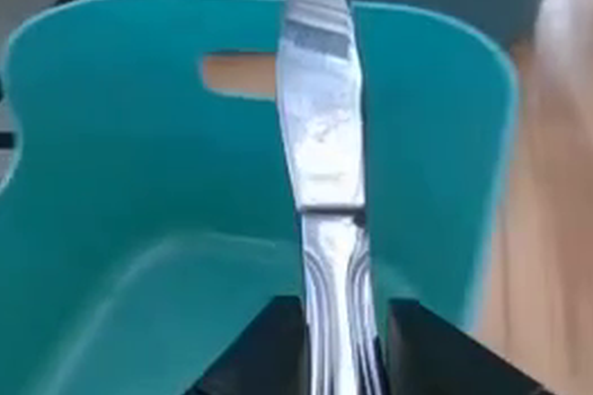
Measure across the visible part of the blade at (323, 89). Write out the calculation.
True size ~ 1.6 cm
Edge pixels: (278, 91), (361, 89)
Apparent size = sqrt((361 - 278)**2 + (91 - 89)**2) = 83 px
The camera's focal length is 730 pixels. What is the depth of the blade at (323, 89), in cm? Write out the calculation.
Distance from the camera = focal length * true size / apparent size = 730 * 1.6 / 83 = 14.1 cm
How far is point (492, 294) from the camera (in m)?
0.299
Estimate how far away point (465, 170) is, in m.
0.244
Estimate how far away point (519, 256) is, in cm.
31.2
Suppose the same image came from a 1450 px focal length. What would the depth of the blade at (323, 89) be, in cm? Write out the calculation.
Distance from the camera = focal length * true size / apparent size = 1450 * 1.6 / 83 = 28.0 cm
